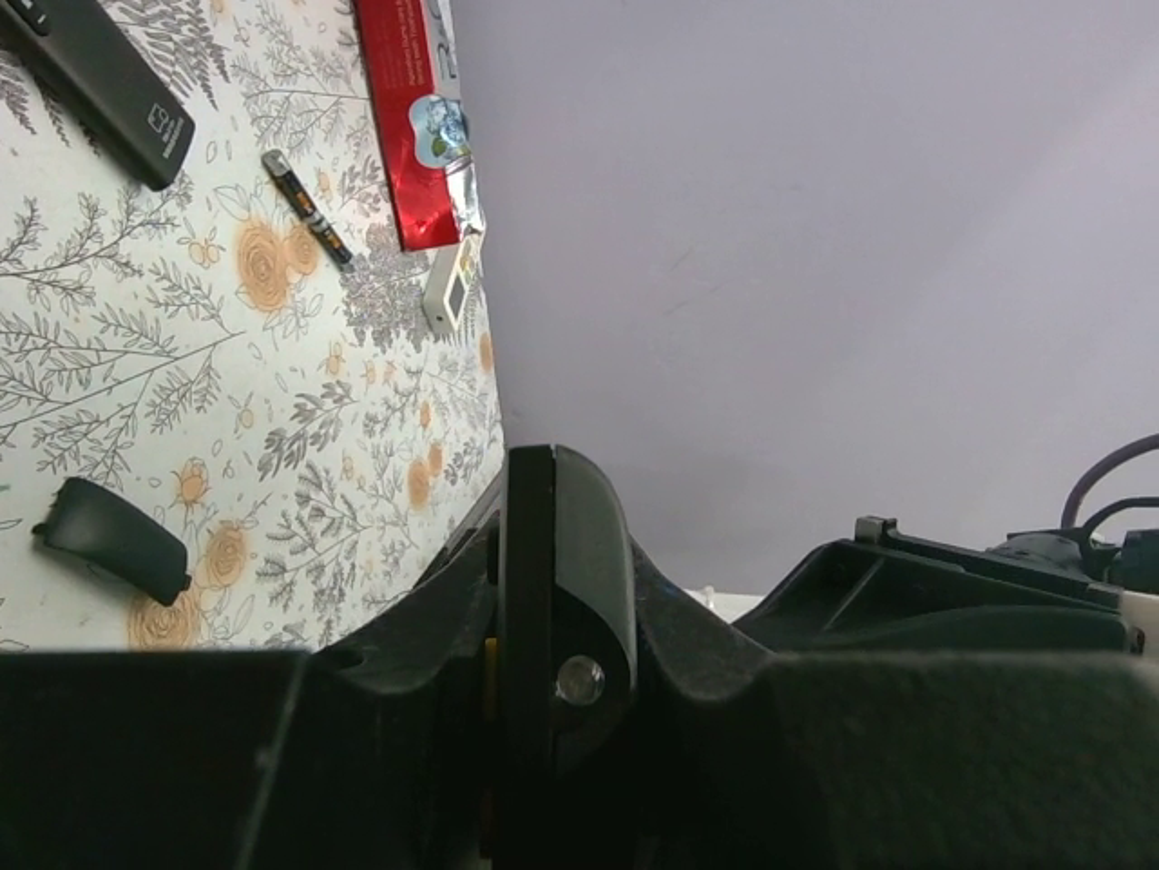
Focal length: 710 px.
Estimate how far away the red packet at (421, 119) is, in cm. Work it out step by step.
Actual size ≈ 6.3 cm
Endpoints: (375, 128), (462, 113)
Apparent size = sqrt((462 - 375)^2 + (128 - 113)^2) = 88 px
Depth = focal length * actual size / apparent size = 710 * 6.3 / 88 = 50.8 cm
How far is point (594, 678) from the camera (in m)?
0.08
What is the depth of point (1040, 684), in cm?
3.3
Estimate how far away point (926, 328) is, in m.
0.70
